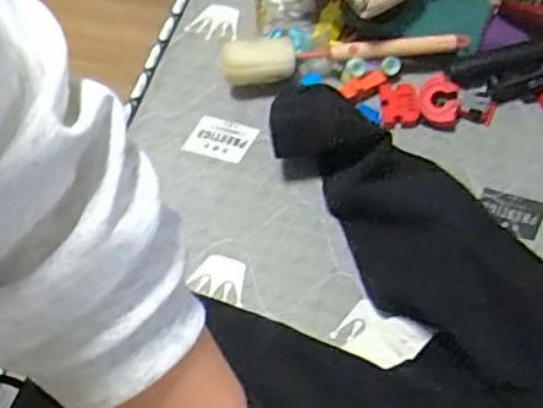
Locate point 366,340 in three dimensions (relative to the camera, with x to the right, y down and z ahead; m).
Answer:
(0.089, 0.127, 0.637)

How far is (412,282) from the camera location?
0.650m

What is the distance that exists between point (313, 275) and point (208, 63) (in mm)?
283

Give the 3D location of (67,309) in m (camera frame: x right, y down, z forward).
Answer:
(-0.077, 0.040, 0.261)

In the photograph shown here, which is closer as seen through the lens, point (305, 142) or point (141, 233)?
point (141, 233)

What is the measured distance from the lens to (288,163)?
723 mm

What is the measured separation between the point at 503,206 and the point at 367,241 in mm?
148

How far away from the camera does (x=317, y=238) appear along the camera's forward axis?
27.48 inches

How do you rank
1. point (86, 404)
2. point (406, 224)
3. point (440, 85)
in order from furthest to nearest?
point (440, 85)
point (406, 224)
point (86, 404)

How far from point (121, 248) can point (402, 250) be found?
442mm

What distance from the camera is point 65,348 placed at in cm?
27.8

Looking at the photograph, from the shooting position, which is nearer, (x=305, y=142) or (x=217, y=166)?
(x=305, y=142)

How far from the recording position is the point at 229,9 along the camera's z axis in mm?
840

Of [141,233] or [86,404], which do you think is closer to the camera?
[141,233]

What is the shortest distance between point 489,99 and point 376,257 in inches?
8.81

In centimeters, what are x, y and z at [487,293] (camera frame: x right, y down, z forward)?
(19.6, 8.1, 61.6)

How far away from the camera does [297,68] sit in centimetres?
78.1

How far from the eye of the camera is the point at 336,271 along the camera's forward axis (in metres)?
0.678

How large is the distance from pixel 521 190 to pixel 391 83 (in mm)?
183

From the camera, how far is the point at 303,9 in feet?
2.675

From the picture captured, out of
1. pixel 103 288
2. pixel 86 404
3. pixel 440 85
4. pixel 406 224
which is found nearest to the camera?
pixel 103 288

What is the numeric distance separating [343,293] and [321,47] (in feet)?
0.917

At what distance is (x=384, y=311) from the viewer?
2.126 feet
